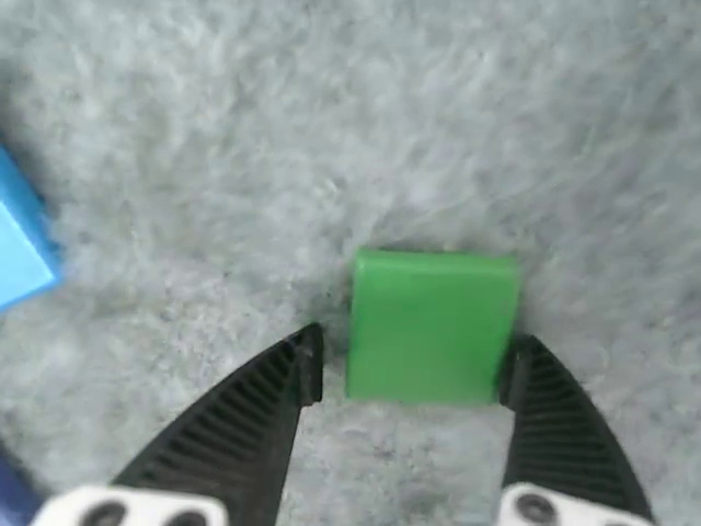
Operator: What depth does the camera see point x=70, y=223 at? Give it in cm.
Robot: I'd say 10.4 centimeters.
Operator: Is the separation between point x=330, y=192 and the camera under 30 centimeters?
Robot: Yep.
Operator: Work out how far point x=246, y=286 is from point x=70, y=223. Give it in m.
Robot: That's roughly 0.038 meters.
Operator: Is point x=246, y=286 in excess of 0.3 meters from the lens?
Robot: Nope.
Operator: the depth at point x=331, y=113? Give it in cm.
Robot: I'd estimate 9.9 centimeters.
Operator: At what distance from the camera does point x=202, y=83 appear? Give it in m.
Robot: The depth is 0.096 meters.
